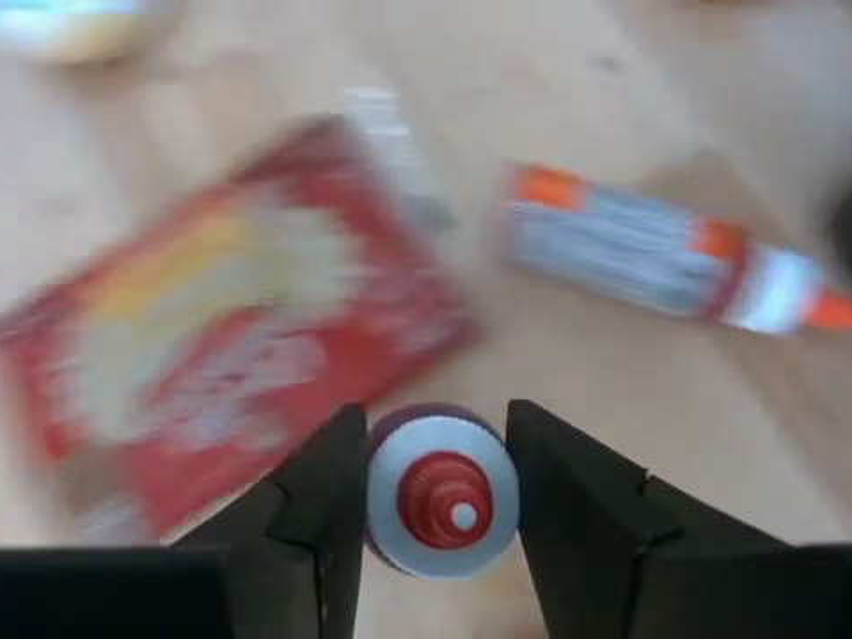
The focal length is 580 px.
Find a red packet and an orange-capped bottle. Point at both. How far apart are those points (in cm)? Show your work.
Red packet: pixel (274, 304), depth ≈ 20.7 cm
Orange-capped bottle: pixel (657, 256), depth ≈ 17.9 cm
Difference across the image ≈ 12.6 cm
Depth difference = 20.7 - 17.9 = 2.8 cm
Distance = √(difference across the image² + depth difference²) = √(12.6² + 2.8²) = 12.9 cm
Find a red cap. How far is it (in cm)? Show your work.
Position in the image: (444, 485)
Edges: (445, 451), (445, 549)
Span in pixels = 549 - 451 = 98 px
Physical span ≈ 1.5 cm
Depth = focal length × physical span / span in pixels = 580 × 1.5 / 98 = 8.9 cm
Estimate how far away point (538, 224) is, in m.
0.186
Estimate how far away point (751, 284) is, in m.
0.177
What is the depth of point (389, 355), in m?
0.199
